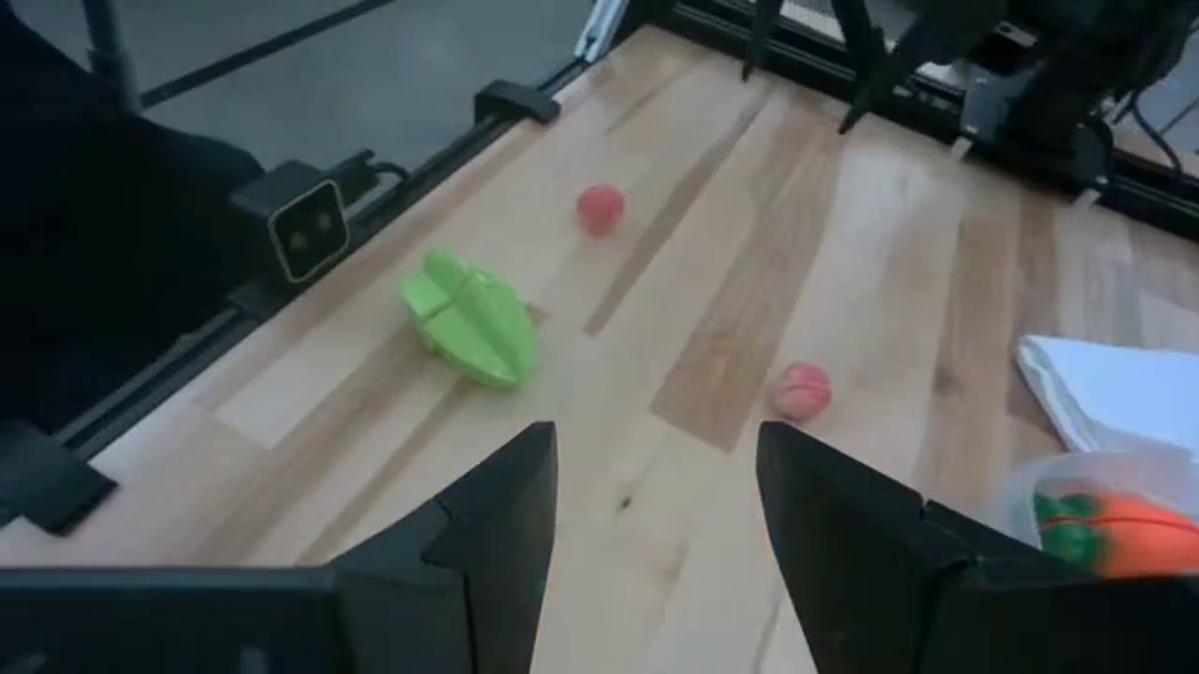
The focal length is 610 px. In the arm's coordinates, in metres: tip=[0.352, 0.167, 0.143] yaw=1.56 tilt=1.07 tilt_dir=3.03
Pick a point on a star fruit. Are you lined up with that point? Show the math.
Star fruit: at (467, 319)
Going straight down, the gripper lands at: (552, 657)
Offset right in the picture ≈ -0.050 m
Offset up in the picture ≈ 0.132 m
Picture right, in the arm's axes = (cos(yaw), sin(yaw)) = (cos(1.56), sin(1.56)) = (0.011, 1.000)
Picture up, in the arm's axes = (-sin(yaw), cos(yaw)) = (-1.000, 0.011)
Move = offset right × picture right + offset up × picture up = -0.050 × (0.011, 1.000) + 0.132 × (-1.000, 0.011) = (-0.133, -0.049) m
Target = tip + move = (0.352, 0.167) + (-0.133, -0.049) = (0.219, 0.118) m
Length of the move = √((-0.133)² + (-0.049)²) = 0.142 m
Lined up (within 0.02 m)? 0.142 ≥ 0.02, so no
